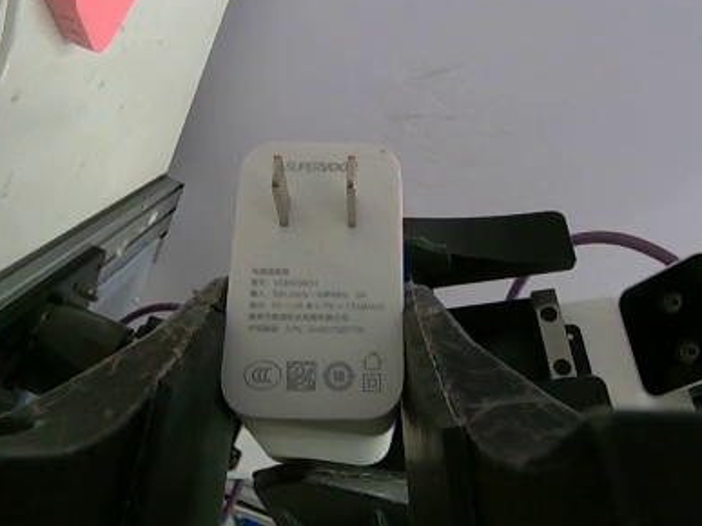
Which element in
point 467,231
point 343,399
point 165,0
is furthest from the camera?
point 165,0

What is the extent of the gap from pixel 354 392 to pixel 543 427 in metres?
0.054

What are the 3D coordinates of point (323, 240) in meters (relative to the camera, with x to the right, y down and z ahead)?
(-0.005, -0.004, 0.133)

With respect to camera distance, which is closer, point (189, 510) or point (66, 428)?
point (66, 428)

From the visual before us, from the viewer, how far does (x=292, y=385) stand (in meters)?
0.125

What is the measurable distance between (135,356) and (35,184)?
323 mm

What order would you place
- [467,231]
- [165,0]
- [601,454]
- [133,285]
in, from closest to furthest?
[601,454]
[467,231]
[165,0]
[133,285]

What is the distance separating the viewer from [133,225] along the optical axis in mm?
609

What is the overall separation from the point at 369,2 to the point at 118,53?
306 mm

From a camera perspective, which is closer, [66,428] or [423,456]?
[66,428]

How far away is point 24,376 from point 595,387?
35.0cm

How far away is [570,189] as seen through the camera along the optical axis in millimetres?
703

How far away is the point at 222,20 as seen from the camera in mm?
664

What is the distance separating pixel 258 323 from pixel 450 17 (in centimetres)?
58.9

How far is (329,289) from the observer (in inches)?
5.11

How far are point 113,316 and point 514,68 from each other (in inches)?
17.92

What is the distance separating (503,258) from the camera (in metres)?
0.240

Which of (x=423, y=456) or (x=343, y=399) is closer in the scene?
(x=423, y=456)

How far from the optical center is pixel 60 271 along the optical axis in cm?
46.2

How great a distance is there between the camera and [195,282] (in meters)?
0.766

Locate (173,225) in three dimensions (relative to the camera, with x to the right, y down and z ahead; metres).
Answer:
(-0.187, -0.040, 0.747)

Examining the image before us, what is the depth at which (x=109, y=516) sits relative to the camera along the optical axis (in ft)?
0.224

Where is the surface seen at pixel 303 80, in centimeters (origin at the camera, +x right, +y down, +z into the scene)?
(-4.6, -17.6, 68.0)
